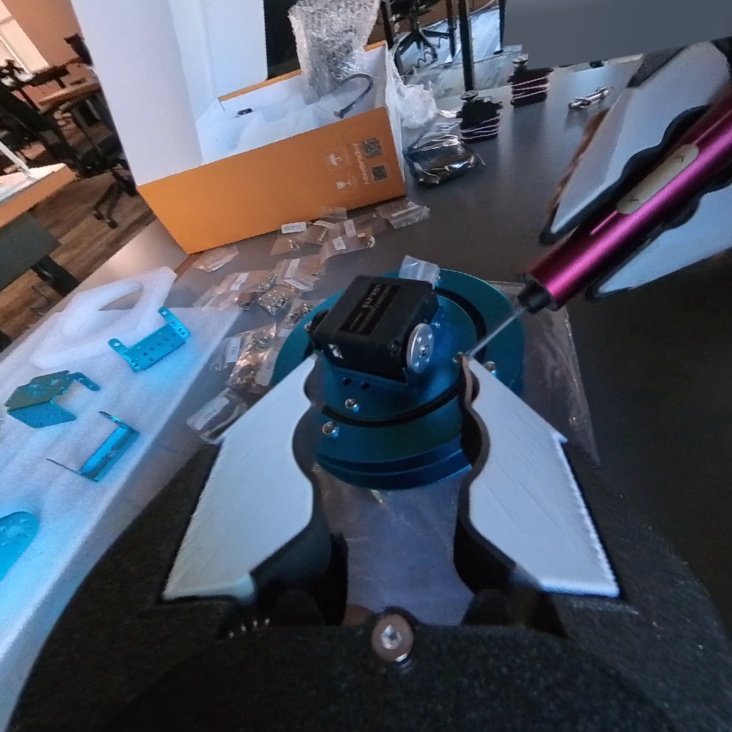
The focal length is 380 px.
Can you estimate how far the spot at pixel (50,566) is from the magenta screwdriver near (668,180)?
37.7 centimeters
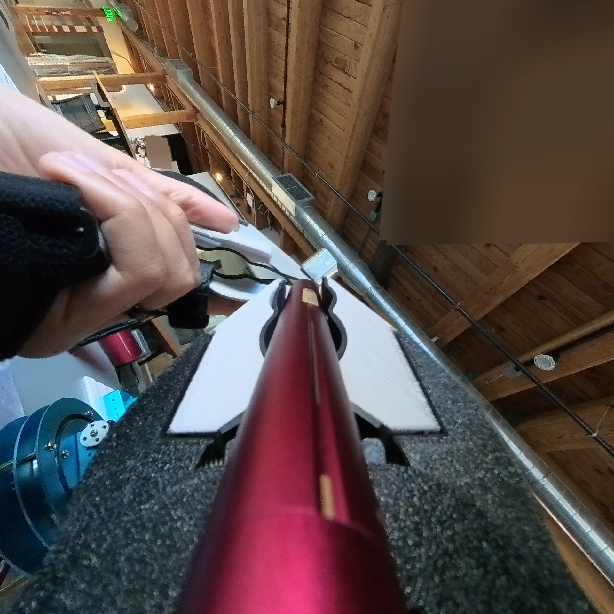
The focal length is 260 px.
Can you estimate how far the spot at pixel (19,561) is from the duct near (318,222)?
361.8 centimeters
